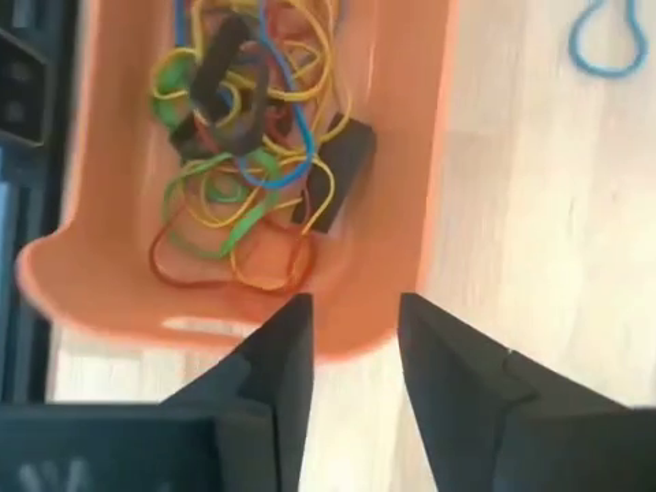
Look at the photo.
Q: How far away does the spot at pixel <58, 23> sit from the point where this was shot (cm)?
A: 21.8 centimeters.
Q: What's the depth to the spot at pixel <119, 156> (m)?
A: 0.203 meters.
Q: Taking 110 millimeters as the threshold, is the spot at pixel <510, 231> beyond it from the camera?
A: Yes.
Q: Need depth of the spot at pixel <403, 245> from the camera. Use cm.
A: 17.8 centimeters.
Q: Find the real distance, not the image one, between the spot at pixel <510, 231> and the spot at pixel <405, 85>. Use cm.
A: 10.3 centimeters.
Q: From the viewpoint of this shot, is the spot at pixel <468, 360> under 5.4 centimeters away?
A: No.
